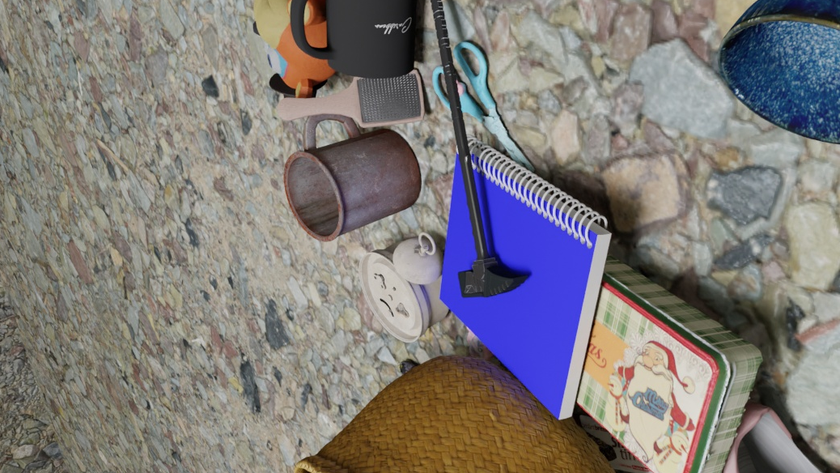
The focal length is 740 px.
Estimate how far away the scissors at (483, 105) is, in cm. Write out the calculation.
Opposite edges: (469, 40), (523, 166)
Actual size across the view ≈ 12.1 cm
Size in the image = √((523 − 469)² + (166 − 40)²) = 137 px
Distance = focal length × actual size / size in the image = 740 × 12.1 / 137 = 65.4 cm
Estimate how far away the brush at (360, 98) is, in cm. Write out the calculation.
Opposite edges: (277, 114), (423, 93)
Actual size across the view ≈ 13.8 cm
Size in the image = √((423 − 277)² + (114 − 93)²) = 148 px
Distance = focal length × actual size / size in the image = 740 × 13.8 / 148 = 69.0 cm
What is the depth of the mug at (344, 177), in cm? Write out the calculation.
Opposite edges: (283, 177), (421, 177)
Actual size across the view ≈ 13.7 cm
Size in the image = 421 − 283 = 138 px
Distance = focal length × actual size / size in the image = 740 × 13.7 / 138 = 73.5 cm
